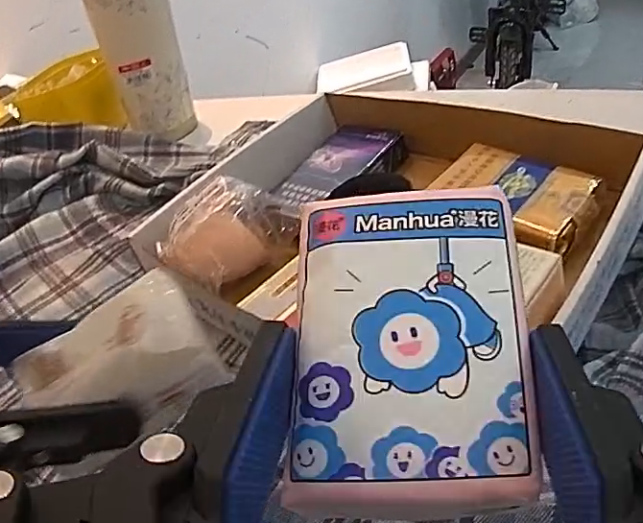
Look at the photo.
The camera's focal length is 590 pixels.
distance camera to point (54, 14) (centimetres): 86.0
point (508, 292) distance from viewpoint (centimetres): 11.4
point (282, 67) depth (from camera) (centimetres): 141.4
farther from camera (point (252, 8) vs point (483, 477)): point (252, 8)
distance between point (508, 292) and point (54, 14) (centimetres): 98.4
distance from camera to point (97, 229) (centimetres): 43.6
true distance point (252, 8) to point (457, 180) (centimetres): 113.3
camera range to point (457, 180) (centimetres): 31.3
